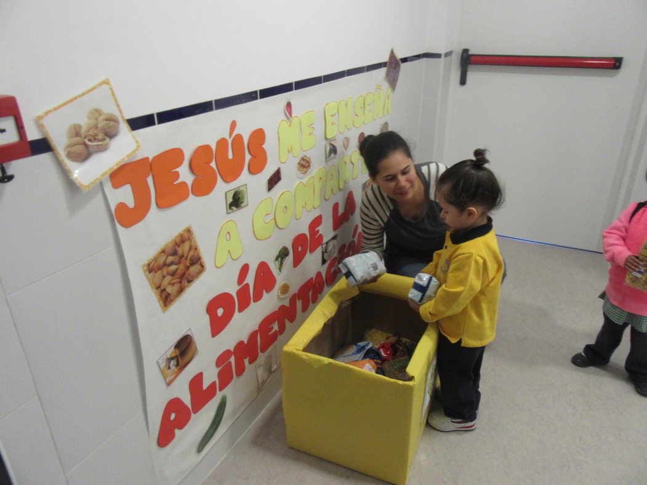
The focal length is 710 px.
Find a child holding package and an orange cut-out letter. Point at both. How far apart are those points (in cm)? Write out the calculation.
Child holding package: pixel (465, 289), depth ≈ 231.7 cm
Orange cut-out letter: pixel (138, 189), depth ≈ 194.8 cm
Difference across the image ≈ 102.3 cm
Depth difference = 231.7 - 194.8 = 36.9 cm
Total distance = sqrt(difference across the image^2 + depth difference^2) = sqrt(102.3^2 + 36.9^2) = 108.8 cm
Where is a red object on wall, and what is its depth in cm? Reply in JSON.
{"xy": [535, 62], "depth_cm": 367.5}
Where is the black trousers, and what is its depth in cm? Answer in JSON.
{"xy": [459, 378], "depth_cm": 261.1}
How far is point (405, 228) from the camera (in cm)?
292.0
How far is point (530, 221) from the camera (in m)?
4.152
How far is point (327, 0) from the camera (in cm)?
255.9
